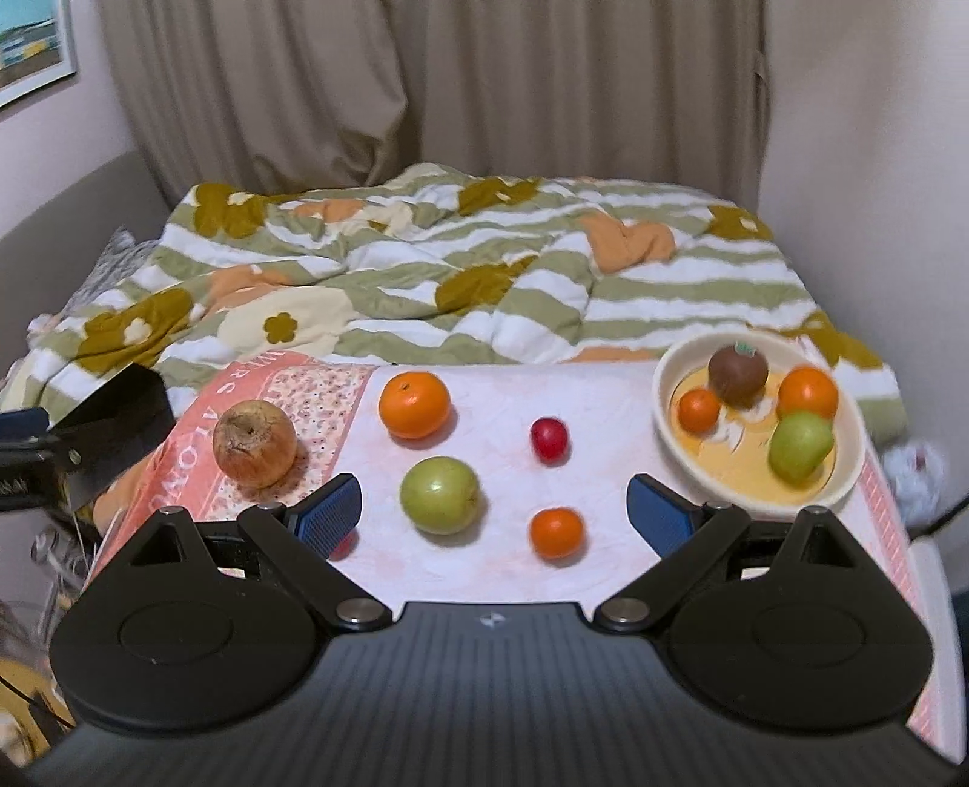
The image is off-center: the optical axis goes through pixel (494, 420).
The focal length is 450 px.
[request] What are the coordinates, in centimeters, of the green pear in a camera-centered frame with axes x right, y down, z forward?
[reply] [22.6, 5.1, 27.2]
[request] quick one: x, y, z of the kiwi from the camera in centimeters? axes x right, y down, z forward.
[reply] [20.7, -0.1, 34.0]
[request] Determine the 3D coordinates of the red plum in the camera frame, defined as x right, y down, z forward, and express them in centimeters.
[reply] [4.4, 4.8, 33.3]
